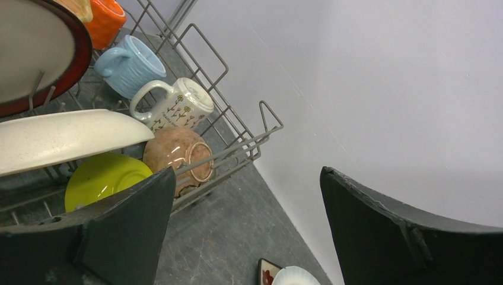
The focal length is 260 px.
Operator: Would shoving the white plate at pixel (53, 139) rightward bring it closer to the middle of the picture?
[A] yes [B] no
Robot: [A] yes
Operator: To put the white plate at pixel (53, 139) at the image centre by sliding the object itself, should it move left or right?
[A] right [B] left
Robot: [A] right
